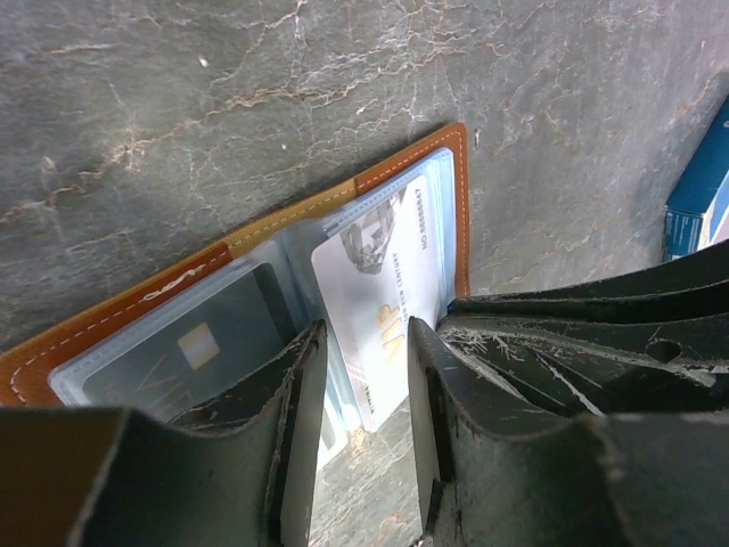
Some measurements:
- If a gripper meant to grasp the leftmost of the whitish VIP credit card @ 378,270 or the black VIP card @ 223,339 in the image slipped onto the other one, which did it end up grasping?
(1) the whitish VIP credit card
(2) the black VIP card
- (1)
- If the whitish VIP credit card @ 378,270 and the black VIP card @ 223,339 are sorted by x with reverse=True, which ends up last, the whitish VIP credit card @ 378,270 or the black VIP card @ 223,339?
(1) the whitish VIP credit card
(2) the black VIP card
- (2)
